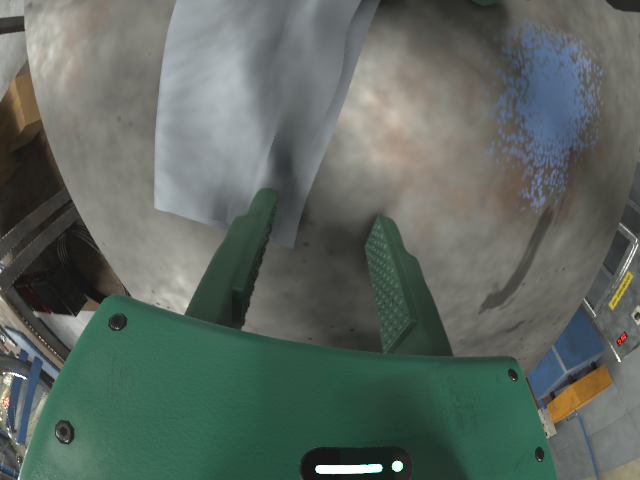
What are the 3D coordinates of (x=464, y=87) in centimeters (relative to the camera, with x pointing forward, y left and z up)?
(10.1, -7.3, 7.7)

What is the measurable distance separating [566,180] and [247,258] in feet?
0.688

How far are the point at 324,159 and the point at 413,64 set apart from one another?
0.219 feet

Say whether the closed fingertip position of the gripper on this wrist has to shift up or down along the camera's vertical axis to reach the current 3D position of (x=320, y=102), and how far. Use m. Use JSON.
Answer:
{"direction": "up", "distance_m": 0.046}

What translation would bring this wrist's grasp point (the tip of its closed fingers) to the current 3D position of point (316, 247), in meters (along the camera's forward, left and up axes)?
(0.014, 0.005, -0.020)

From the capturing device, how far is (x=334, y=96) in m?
0.108

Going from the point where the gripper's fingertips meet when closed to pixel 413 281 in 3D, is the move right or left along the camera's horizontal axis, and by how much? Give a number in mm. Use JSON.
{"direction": "right", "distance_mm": 33}

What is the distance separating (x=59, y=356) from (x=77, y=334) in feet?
9.565

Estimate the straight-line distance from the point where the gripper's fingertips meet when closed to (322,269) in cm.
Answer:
4.3

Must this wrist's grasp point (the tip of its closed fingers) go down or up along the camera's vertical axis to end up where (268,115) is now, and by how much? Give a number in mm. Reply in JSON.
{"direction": "up", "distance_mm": 42}

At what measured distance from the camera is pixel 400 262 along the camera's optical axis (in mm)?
103

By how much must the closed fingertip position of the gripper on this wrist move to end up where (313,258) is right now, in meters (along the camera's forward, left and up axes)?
(0.019, 0.007, -0.028)

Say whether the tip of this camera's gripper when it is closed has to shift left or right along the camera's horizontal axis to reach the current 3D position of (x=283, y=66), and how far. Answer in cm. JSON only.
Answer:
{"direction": "left", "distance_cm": 1.8}

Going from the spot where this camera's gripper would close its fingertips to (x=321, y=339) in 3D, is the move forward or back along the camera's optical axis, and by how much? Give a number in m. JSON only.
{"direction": "forward", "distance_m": 0.071}

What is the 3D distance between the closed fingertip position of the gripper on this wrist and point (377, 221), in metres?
0.031

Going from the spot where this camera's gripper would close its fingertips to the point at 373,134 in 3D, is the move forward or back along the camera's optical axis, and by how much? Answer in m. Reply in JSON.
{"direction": "back", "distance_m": 0.026}

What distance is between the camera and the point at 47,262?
1.034 m

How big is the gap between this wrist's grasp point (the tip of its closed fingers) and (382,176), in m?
0.038

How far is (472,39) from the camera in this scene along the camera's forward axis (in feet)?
0.282

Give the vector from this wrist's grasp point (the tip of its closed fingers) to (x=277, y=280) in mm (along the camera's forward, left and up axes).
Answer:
(31, 32, -44)
